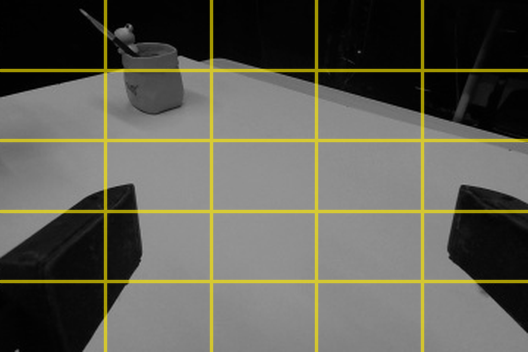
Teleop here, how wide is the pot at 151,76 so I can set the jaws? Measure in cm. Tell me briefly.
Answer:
The pot at 151,76 has a width of 7.2 cm.
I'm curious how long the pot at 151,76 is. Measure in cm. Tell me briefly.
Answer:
The object referred to as the pot at 151,76 is roughly 10.1 cm long.
